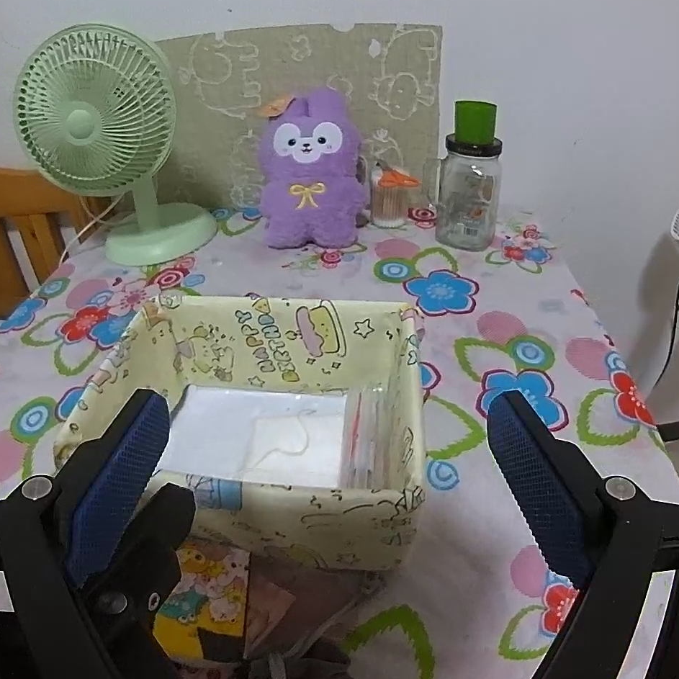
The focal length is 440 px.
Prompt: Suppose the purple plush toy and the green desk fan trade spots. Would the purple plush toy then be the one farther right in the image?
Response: no

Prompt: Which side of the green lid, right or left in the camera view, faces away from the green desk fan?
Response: right

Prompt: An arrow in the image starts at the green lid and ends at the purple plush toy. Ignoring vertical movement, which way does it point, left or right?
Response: left

